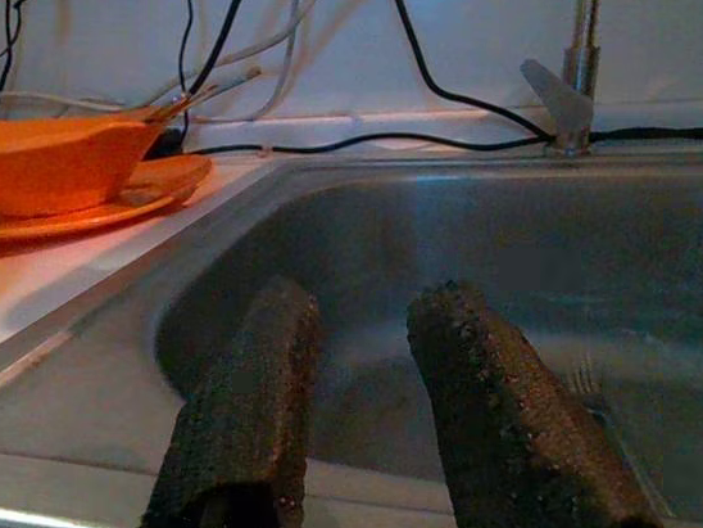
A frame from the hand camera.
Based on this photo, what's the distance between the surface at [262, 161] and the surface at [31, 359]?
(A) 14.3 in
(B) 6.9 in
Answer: A
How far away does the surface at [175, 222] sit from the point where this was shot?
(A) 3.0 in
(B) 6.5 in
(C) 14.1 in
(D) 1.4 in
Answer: C
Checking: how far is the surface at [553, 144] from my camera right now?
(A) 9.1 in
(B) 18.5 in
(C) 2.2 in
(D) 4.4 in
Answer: B
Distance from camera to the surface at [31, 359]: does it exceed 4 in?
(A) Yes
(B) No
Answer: A
